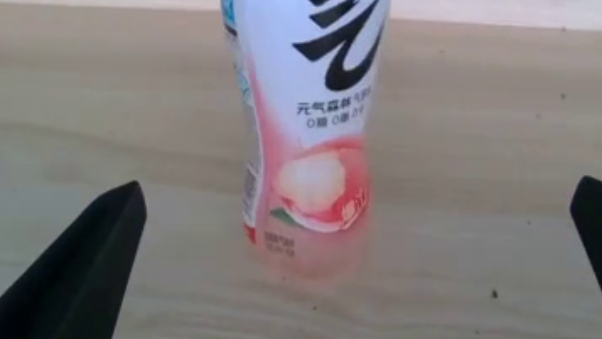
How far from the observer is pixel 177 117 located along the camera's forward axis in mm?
388

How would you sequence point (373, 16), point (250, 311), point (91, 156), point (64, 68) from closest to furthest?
point (373, 16) → point (250, 311) → point (91, 156) → point (64, 68)

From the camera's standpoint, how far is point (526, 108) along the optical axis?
15.38 inches

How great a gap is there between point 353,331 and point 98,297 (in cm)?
17.6

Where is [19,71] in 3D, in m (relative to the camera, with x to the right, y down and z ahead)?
(-0.220, -0.075, 0.444)

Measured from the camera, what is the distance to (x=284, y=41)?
0.175m

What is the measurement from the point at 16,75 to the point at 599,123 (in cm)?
43.4

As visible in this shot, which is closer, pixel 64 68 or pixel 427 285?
pixel 427 285

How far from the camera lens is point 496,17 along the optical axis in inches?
19.54

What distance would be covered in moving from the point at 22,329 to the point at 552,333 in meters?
0.235

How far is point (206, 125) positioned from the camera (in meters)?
0.379

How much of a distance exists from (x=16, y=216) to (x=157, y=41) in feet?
0.711

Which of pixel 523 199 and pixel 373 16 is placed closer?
pixel 373 16

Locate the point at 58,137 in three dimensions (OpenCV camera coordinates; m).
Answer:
(-0.161, -0.020, 0.372)

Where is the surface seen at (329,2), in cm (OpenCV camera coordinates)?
(0.9, -4.9, 16.8)

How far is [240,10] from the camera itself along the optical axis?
17.6 centimetres

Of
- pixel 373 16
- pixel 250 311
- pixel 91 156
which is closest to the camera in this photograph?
pixel 373 16

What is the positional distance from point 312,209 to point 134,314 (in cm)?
10.1

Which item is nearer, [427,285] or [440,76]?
[427,285]

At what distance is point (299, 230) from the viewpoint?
24.9cm

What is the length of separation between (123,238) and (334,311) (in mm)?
171

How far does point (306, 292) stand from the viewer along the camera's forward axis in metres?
0.266

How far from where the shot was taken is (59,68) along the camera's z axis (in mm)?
445
